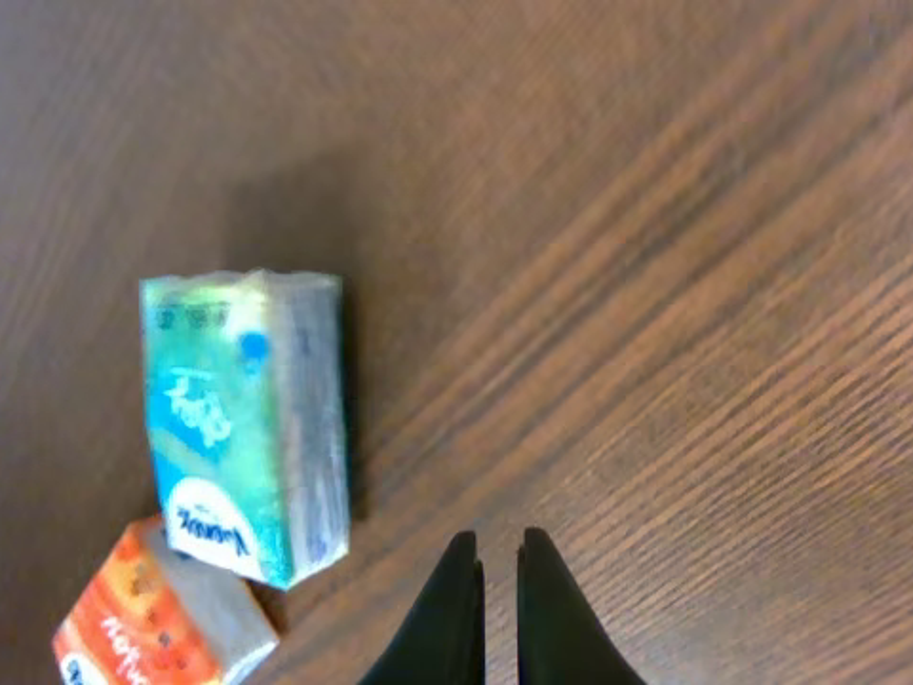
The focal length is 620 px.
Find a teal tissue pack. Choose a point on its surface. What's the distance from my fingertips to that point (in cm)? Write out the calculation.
Where the fingertips would meet: pixel (498, 562), depth ≈ 9.5 cm
Teal tissue pack: pixel (244, 396), depth ≈ 14.2 cm
Forward = object depth - fingertip depth = 14.2 - 9.5 = 4.7 cm
Right of the fingertips ≈ -5.9 cm
Down from the fingertips ≈ -2.1 cm
Straight-line distance = sqrt(forward^2 + right^2 + down^2) = sqrt(4.7^2 + (-5.9)^2 + (-2.1)^2) = 7.8 cm
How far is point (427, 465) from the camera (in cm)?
15.6
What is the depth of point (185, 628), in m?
0.169
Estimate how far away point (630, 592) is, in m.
0.134
